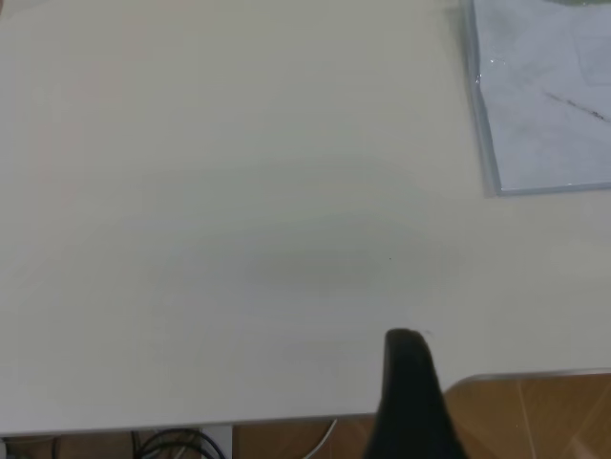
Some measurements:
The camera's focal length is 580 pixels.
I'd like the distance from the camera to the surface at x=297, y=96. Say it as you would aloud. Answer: five hundred sixty-seven millimetres
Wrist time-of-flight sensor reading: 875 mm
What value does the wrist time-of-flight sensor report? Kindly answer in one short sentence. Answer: The wrist time-of-flight sensor reports 875 mm.
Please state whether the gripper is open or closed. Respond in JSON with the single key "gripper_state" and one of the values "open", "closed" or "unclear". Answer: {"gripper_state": "unclear"}
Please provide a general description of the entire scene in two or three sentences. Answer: The view shows a largely empty, pale table with a clear plastic bag or pouch lying near its upper right corner. A dark, blurred shape, apparently part of the gripper, extends upward from the bottom of the image. Beyond the near edge of the table, a brown floor and several cables are visible.
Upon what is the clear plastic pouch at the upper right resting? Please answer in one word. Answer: Table
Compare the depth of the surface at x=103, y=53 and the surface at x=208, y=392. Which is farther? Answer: the surface at x=103, y=53
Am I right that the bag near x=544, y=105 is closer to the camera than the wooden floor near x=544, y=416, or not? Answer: yes
